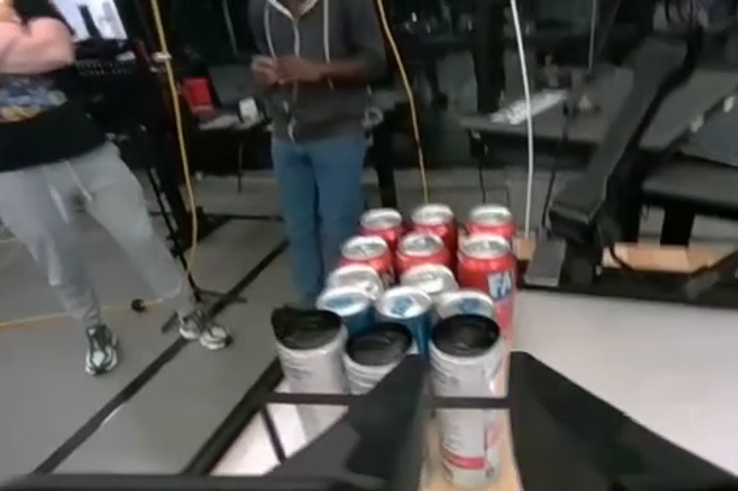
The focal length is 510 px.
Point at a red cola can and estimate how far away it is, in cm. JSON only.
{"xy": [381, 223], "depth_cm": 64.3}
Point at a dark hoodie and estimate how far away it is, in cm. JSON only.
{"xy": [319, 109], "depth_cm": 181.9}
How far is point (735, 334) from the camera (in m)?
0.64
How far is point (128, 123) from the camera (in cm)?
231.7
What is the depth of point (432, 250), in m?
0.57
